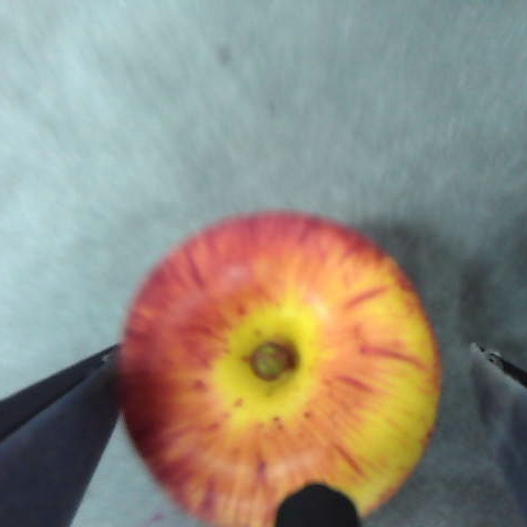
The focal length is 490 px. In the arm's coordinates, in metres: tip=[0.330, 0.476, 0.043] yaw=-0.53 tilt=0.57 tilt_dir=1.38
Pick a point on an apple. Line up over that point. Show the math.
Apple: pixel (279, 369)
Going straight down, the gripper lands at: (310, 357)
Error right in the image ≈ 0.002 m
Error up in the image ≈ -0.001 m
Image right, in the arm's axes = (cos(yaw), sin(yaw)) = (cos(-0.53), sin(-0.53)) = (0.863, -0.506)
Image up, in the arm's axes = (-sin(yaw), cos(yaw)) = (0.506, 0.863)
Move = error right * image right + error up * image up = 0.002 * (0.863, -0.506) + (-0.001) * (0.506, 0.863) = (0.001, -0.002) m
New position = tip + move = (0.330, 0.476) + (0.001, -0.002) = (0.331, 0.474) m
Distance to move = sqrt(0.001^2 + (-0.002)^2) = 0.002 m
Lined up before moving (within 0.02 m)? 0.002 < 0.02, so yes
